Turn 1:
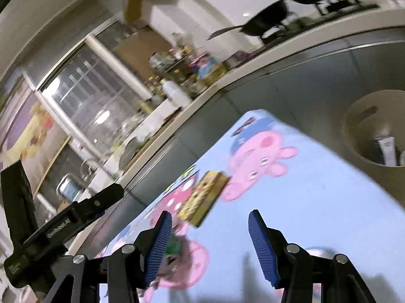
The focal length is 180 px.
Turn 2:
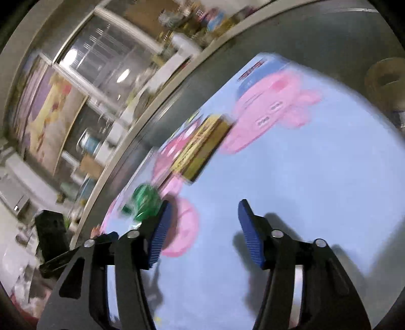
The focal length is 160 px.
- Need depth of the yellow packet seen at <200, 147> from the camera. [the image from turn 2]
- ~9.3 inches.
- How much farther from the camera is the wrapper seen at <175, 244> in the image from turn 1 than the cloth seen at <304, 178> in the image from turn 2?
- 6.7 inches.
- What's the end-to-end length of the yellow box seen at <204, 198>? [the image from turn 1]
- ~4.6 inches.
